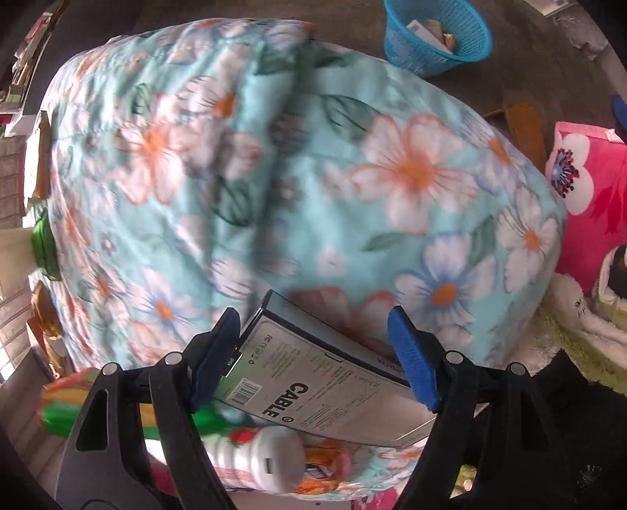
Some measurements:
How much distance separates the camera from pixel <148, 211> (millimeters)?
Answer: About 161 millimeters
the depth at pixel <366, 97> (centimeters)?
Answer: About 14.6 centimeters
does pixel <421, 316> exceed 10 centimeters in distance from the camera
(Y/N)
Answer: Y
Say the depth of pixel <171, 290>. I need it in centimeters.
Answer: About 18.3 centimeters
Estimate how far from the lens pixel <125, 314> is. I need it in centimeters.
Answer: About 19.8 centimeters
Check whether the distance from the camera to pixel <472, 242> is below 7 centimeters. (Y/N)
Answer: N
